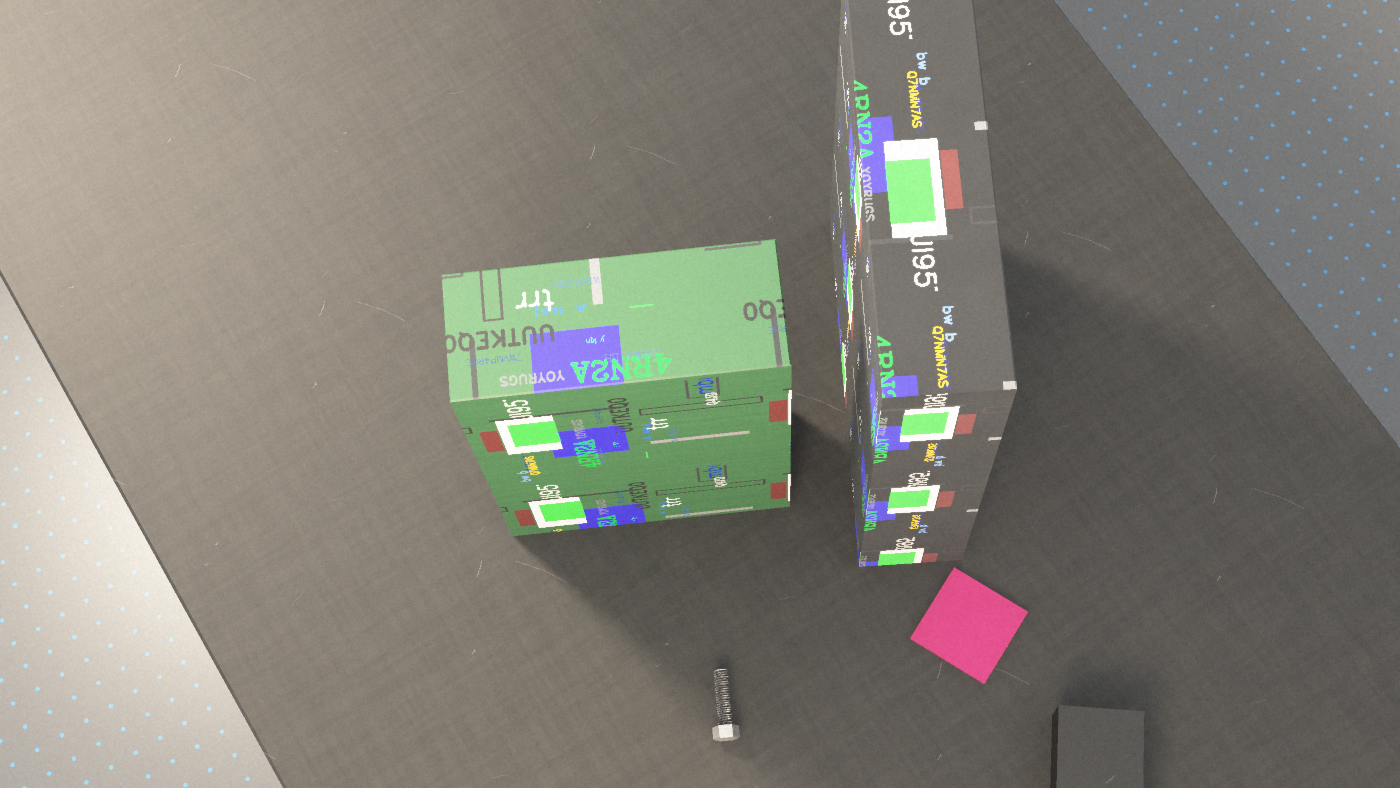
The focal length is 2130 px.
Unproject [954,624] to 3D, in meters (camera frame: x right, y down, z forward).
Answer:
(0.139, 0.126, 1.160)

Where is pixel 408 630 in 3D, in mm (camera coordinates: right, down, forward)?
(-160, 130, 1173)

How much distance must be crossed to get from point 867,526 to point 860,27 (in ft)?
0.892

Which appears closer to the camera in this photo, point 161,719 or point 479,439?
point 479,439

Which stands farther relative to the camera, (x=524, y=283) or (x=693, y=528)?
(x=693, y=528)

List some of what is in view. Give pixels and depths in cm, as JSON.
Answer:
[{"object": "tile", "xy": [969, 625], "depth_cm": 116.0}]

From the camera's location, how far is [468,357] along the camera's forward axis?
97.0 cm

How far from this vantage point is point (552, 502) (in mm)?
1132

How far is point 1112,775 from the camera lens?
1.105m

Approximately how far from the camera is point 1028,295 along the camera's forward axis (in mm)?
1223

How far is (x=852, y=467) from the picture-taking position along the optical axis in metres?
1.174

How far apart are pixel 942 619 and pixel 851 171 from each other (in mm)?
283

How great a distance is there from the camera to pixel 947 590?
1.167 m

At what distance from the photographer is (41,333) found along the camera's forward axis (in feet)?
4.061

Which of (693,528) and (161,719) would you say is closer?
(693,528)

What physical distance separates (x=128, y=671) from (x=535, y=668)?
2.617ft

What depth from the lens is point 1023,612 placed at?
45.71 inches
